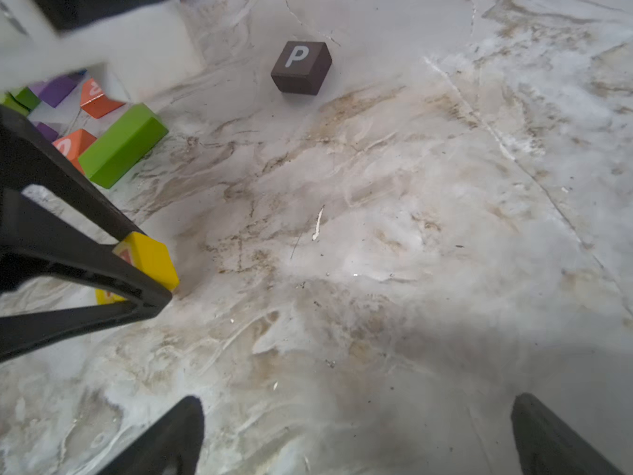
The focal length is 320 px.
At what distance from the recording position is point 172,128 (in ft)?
0.84

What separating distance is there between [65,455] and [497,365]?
0.708 feet

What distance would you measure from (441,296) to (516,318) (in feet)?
0.10

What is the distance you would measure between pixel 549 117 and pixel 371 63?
4.39 inches

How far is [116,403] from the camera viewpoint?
183 mm

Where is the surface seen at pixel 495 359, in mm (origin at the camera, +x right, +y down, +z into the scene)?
(72, 45, 118)

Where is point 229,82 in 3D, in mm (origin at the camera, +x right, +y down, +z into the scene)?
(-64, -110, 251)

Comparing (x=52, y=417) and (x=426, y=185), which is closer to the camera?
(x=426, y=185)

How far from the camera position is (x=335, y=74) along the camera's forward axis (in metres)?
0.21

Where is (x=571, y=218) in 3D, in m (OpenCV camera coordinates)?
(0.111, -0.008, 0.124)

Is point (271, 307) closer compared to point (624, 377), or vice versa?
point (624, 377)

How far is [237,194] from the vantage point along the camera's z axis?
205mm

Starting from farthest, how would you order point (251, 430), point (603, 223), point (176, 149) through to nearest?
point (176, 149) → point (251, 430) → point (603, 223)

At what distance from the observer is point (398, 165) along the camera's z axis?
167 mm

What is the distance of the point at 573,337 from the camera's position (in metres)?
0.11

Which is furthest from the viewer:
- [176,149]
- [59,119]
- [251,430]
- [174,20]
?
[59,119]

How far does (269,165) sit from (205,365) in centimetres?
11.0

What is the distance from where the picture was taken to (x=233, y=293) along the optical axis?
179 millimetres

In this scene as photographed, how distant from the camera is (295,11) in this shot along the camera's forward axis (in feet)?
0.84

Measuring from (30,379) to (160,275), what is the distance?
0.381 feet

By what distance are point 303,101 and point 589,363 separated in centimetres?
20.0

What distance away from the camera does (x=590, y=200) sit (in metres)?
0.12

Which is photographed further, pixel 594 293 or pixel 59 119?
pixel 59 119
